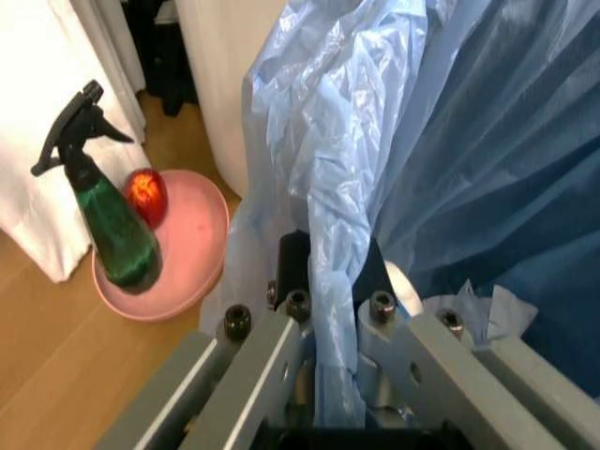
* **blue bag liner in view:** Yes.
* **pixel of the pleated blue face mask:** Not in this picture.
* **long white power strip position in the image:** No long white power strip in this image.
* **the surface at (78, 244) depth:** 18 inches.
